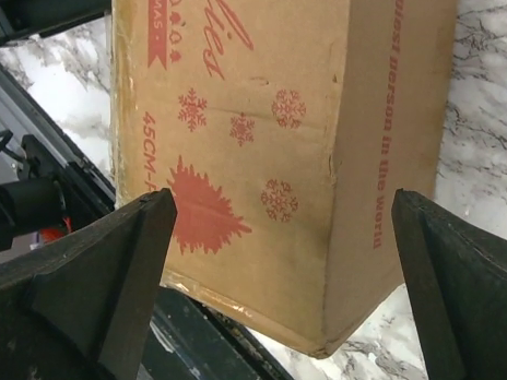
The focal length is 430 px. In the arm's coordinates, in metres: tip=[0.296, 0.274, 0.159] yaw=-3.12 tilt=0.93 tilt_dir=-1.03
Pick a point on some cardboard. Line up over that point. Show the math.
Cardboard: pixel (285, 8)
Where the gripper would land: (309, 191)
Gap right in the picture ≈ -0.008 m
Gap up in the picture ≈ 0.069 m
Picture right, in the arm's axes = (cos(yaw), sin(yaw)) = (cos(-3.12), sin(-3.12)) = (-1.000, -0.022)
Picture up, in the arm's axes = (-sin(yaw), cos(yaw)) = (0.022, -1.000)
Move = gap right · picture right + gap up · picture up = -0.008 · (-1.000, -0.022) + 0.069 · (0.022, -1.000) = (0.010, -0.069) m
Target = tip + move = (0.296, 0.274) + (0.010, -0.069) = (0.306, 0.205) m
Length of the move = √(0.010² + (-0.069)²) = 0.070 m
Lined up already (within 0.02 m)? 0.070 ≥ 0.02, so no
